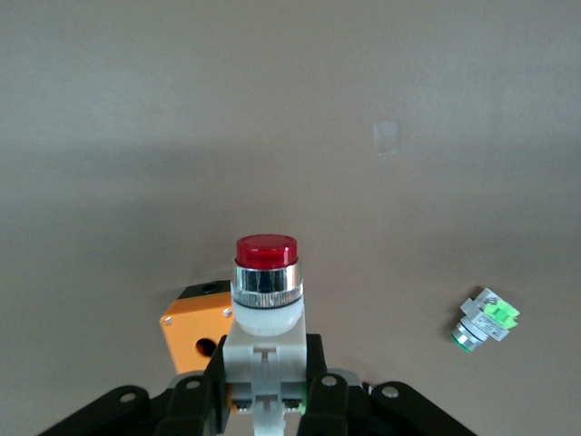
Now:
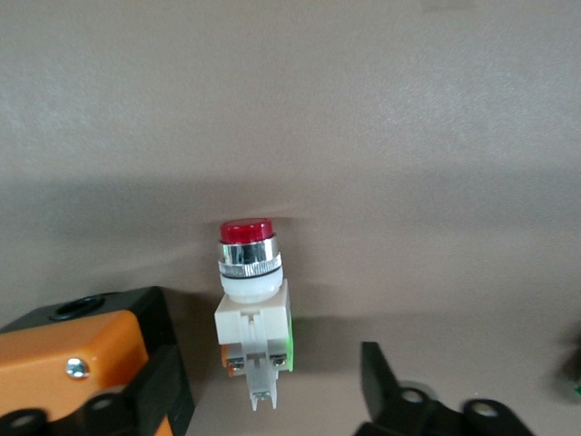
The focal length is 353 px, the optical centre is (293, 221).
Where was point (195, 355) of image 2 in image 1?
hidden
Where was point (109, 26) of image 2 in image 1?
[227, 159]
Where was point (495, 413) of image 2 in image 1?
on the gripper
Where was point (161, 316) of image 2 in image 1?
hidden
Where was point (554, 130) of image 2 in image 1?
[441, 207]
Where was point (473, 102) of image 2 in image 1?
[400, 194]
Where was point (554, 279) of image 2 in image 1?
[443, 279]
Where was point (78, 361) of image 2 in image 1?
[227, 309]
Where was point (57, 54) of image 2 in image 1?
[202, 171]
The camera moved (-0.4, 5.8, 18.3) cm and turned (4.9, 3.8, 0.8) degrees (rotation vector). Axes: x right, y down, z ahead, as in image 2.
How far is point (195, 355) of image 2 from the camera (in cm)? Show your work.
In image 1: hidden, so can't triangulate
Estimated depth ≈ 18.9 cm
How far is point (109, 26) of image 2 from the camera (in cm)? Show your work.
In image 1: (227, 159)
Lens distortion: small
Without the rotation = (227, 159) rotated by (-4.9, -3.8, -0.8) degrees = (203, 190)
Parallax in y = 190 - 26 = 164 px
Pixels from centre = 190 - 221 = -31 px
Depth = (focal length × move down - pixels from centre × move ahead) / parallax = (353 × 5.8 - (-31) × 18.3) / 164 = (2047.4 - (-567.3)) / 164 = 2614.7 / 164 = 15.9 cm
